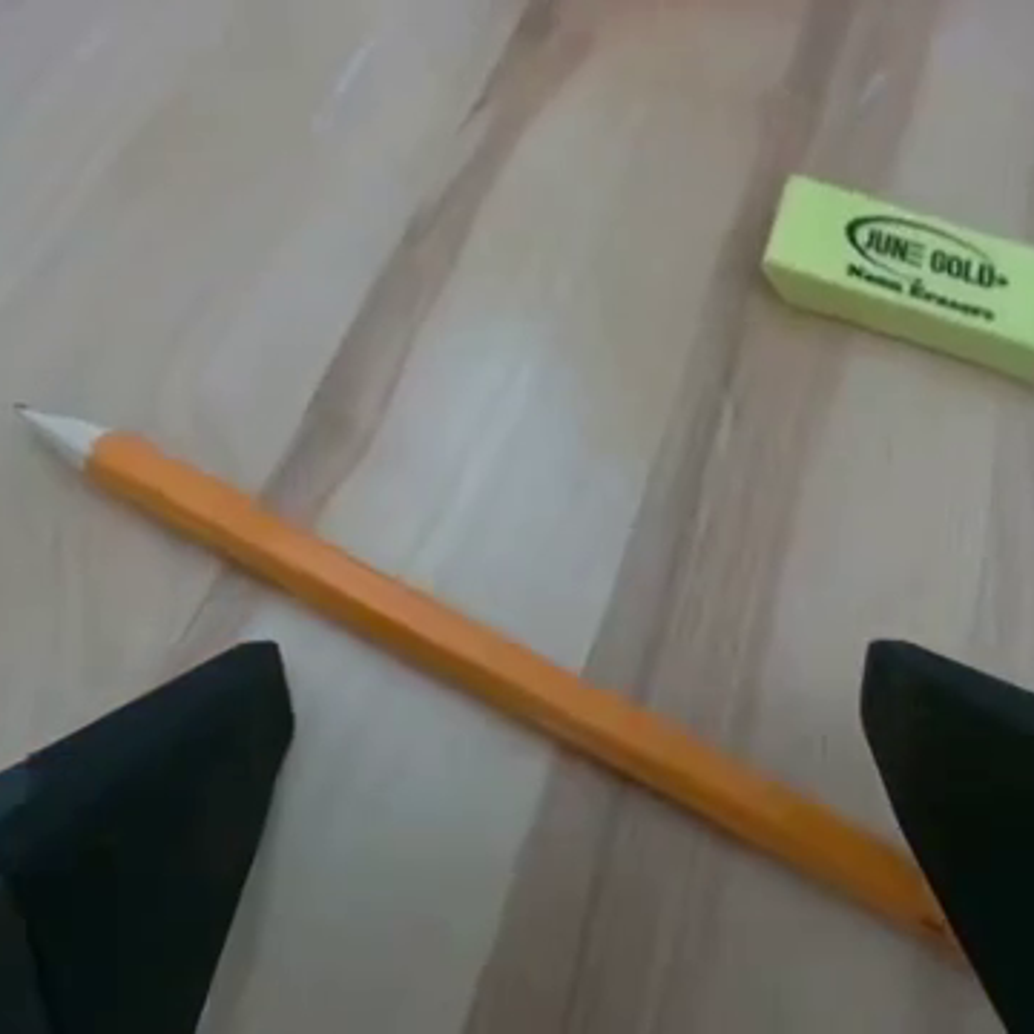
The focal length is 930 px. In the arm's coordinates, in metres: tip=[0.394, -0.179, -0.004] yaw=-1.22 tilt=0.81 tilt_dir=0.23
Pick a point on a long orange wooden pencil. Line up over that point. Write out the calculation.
Long orange wooden pencil: at (486, 664)
Going straight down, the gripper lands at: (579, 687)
Offset right in the picture ≈ -0.011 m
Offset up in the picture ≈ 0.002 m
Picture right, in the arm's axes = (cos(yaw), sin(yaw)) = (cos(-1.22), sin(-1.22)) = (0.344, -0.939)
Picture up, in the arm's axes = (-sin(yaw), cos(yaw)) = (0.939, 0.344)
Move = offset right * picture right + offset up * picture up = -0.011 * (0.344, -0.939) + 0.002 * (0.939, 0.344) = (-0.002, 0.011) m
New position = tip + move = (0.394, -0.179) + (-0.002, 0.011) = (0.392, -0.168) m
Distance to move = sqrt((-0.002)^2 + 0.011^2) = 0.011 m
Lined up before the move (within 0.02 m)? 0.011 < 0.02, so yes
